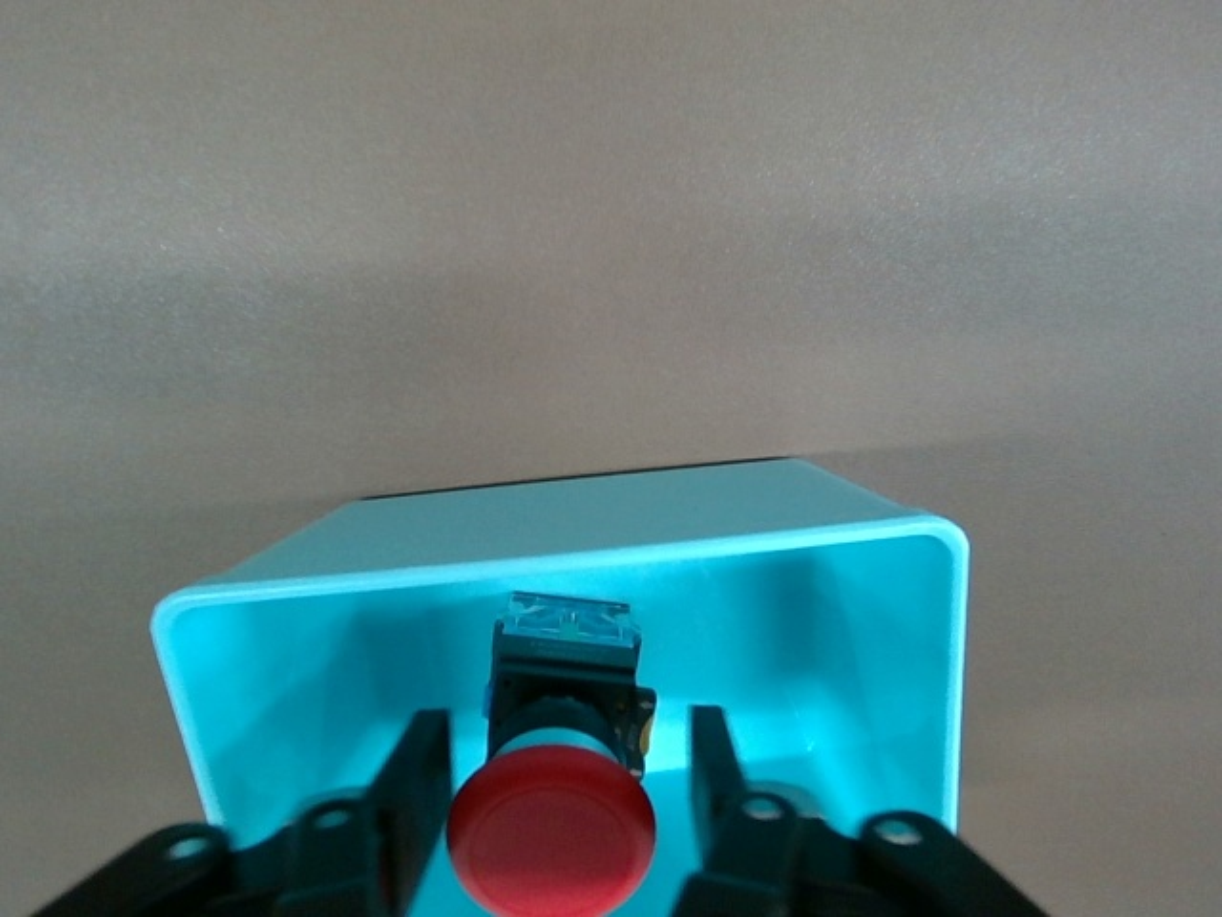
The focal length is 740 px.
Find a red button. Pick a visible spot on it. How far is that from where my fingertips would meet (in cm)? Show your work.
Where the fingertips would meet: pixel (570, 746), depth ≈ 16.4 cm
Red button: pixel (548, 831), depth ≈ 12.7 cm
Ahead = object depth - fingertip depth = 12.7 - 16.4 = -3.7 cm
Right of the fingertips ≈ -0.1 cm
Down from the fingertips ≈ 0.1 cm
Distance = sqrt(ahead^2 + right^2 + down^2) = sqrt((-3.7)^2 + (-0.1)^2 + 0.1^2) = 3.7 cm
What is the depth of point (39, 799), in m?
0.21
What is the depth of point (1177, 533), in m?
0.21
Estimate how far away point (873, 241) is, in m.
0.18
